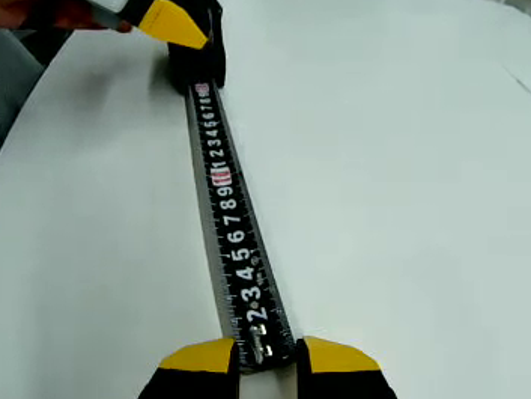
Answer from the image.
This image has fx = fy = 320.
(1) Could you estimate how far the dark numbered blade at [251, 307] is from the camera? Answer in a sentence.
Solution: Seen from the camera, the dark numbered blade at [251, 307] lies at a depth of 121 millimetres.
(2) Estimate the dark numbered blade at [251, 307]'s real width, not how big it looks in the image. Answer in a sentence.
Solution: The span of the dark numbered blade at [251, 307] from edge to edge is 26 millimetres.
